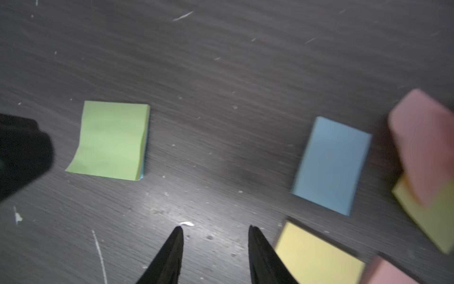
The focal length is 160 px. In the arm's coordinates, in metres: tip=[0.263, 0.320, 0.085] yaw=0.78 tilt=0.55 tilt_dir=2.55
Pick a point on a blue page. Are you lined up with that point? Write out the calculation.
Blue page: at (328, 173)
Going straight down, the gripper lands at: (228, 201)
Offset right in the image ≈ 0.098 m
Offset up in the image ≈ 0.030 m
Image right, in the arm's axes = (cos(yaw), sin(yaw)) = (cos(0.78), sin(0.78)) = (0.711, 0.703)
Image up, in the arm's axes = (-sin(yaw), cos(yaw)) = (-0.703, 0.711)
Move = offset right · image right + offset up · image up = 0.098 · (0.711, 0.703) + 0.030 · (-0.703, 0.711) = (0.049, 0.090) m
Goal = tip + move = (0.263, 0.320) + (0.049, 0.090) = (0.312, 0.410) m
Length of the move = √(0.049² + 0.090²) = 0.102 m
Lined up (within 0.02 m)? 0.102 ≥ 0.02, so no
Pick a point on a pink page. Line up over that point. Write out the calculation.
Pink page: at (383, 273)
Going straight down, the gripper lands at: (228, 201)
Offset right in the image ≈ 0.145 m
Offset up in the image ≈ -0.056 m
Image right, in the arm's axes = (cos(yaw), sin(yaw)) = (cos(0.78), sin(0.78)) = (0.711, 0.703)
Image up, in the arm's axes = (-sin(yaw), cos(yaw)) = (-0.703, 0.711)
Move = offset right · image right + offset up · image up = 0.145 · (0.711, 0.703) + (-0.056) · (-0.703, 0.711) = (0.142, 0.062) m
Goal = tip + move = (0.263, 0.320) + (0.142, 0.062) = (0.405, 0.382) m
Length of the move = √(0.142² + 0.062²) = 0.155 m
Lined up before the move (within 0.02 m)? 0.155 ≥ 0.02, so no
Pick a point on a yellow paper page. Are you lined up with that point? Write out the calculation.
Yellow paper page: at (317, 263)
Going straight down, the gripper lands at: (228, 201)
Offset right in the image ≈ 0.086 m
Offset up in the image ≈ -0.050 m
Image right, in the arm's axes = (cos(yaw), sin(yaw)) = (cos(0.78), sin(0.78)) = (0.711, 0.703)
Image up, in the arm's axes = (-sin(yaw), cos(yaw)) = (-0.703, 0.711)
Move = offset right · image right + offset up · image up = 0.086 · (0.711, 0.703) + (-0.050) · (-0.703, 0.711) = (0.096, 0.025) m
Goal = tip + move = (0.263, 0.320) + (0.096, 0.025) = (0.359, 0.345) m
Length of the move = √(0.096² + 0.025²) = 0.099 m
Lined up (within 0.02 m)? 0.099 ≥ 0.02, so no
